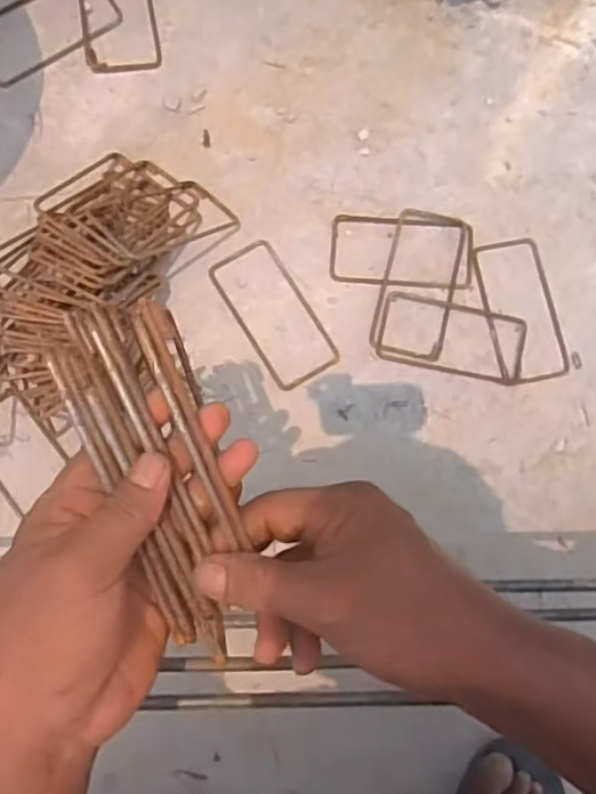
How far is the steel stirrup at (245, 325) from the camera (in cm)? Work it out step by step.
Edges: (234, 252), (314, 378)
Actual size ≈ 15.4 cm
Apparent size = sqrt((314 - 234)^2 + (378 - 252)^2) = 149 px
Focal length ≈ 710 px
Distance from the camera = focal length * actual size / apparent size = 710 * 15.4 / 149 = 73.4 cm
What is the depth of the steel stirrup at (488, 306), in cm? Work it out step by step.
Edges: (500, 240), (542, 381)
Actual size ≈ 15.4 cm
Apparent size = sqrt((542 - 500)^2 + (381 - 240)^2) = 147 px
Distance from the camera = focal length * actual size / apparent size = 710 * 15.4 / 147 = 74.4 cm
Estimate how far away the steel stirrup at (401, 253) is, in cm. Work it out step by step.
Edges: (329, 241), (472, 260)
Actual size ≈ 15.1 cm
Apparent size = sqrt((472 - 329)^2 + (260 - 241)^2) = 144 px
Distance from the camera = focal length * actual size / apparent size = 710 * 15.1 / 144 = 74.5 cm
